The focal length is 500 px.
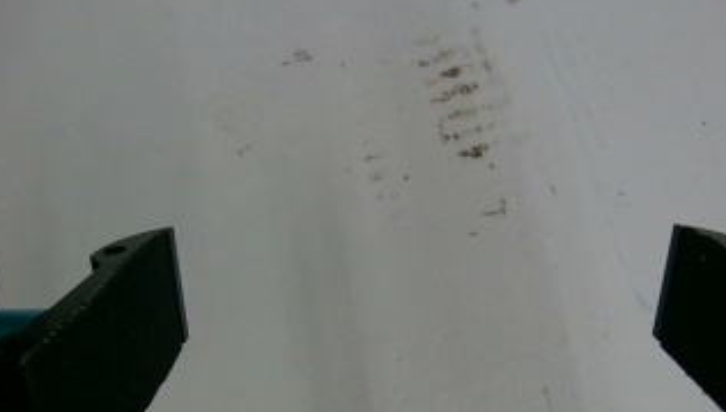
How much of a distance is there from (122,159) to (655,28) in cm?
30.6

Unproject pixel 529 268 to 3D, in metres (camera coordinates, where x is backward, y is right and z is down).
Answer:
(-0.257, 0.086, 0.032)

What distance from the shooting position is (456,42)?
276 mm

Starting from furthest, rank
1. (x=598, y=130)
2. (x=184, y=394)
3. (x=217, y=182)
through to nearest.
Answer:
1. (x=598, y=130)
2. (x=217, y=182)
3. (x=184, y=394)

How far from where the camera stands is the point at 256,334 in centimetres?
23.4

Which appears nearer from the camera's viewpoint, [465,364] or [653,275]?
[465,364]

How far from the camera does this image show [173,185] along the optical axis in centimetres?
24.3

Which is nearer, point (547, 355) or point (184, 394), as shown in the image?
point (184, 394)

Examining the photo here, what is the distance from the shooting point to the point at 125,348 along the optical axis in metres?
0.078

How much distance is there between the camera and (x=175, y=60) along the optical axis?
255 mm

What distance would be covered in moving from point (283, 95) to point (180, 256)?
9.5 centimetres

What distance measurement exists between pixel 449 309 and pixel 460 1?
17.0cm

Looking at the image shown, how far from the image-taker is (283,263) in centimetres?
24.2

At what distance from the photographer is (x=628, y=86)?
285 millimetres

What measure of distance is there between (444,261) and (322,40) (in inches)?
5.22

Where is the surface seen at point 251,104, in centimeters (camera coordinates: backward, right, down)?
(-25.6, -5.7, -5.2)

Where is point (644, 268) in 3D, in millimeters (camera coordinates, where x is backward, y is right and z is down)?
(-265, 151, 33)

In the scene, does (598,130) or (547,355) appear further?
(598,130)

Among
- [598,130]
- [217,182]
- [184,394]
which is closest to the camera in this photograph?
[184,394]

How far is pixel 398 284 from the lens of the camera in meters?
0.247

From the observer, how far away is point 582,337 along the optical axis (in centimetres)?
25.4

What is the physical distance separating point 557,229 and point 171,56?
21.9 centimetres

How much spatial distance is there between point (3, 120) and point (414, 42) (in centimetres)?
20.9
